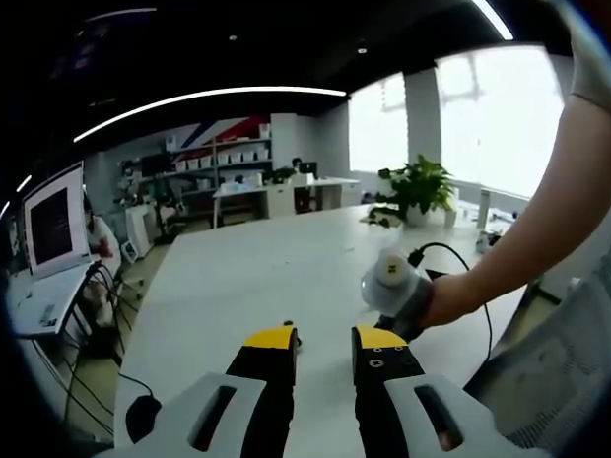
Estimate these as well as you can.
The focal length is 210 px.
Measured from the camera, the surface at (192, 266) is 67.3 cm away.
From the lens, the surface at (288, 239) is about 88.3 cm away.
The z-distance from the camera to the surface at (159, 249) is 310.0 cm.
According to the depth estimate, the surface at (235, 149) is 516.9 cm from the camera.
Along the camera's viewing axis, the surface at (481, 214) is 87.6 cm out.
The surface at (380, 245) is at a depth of 76.2 cm.
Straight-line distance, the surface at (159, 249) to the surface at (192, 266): 331.6 cm.
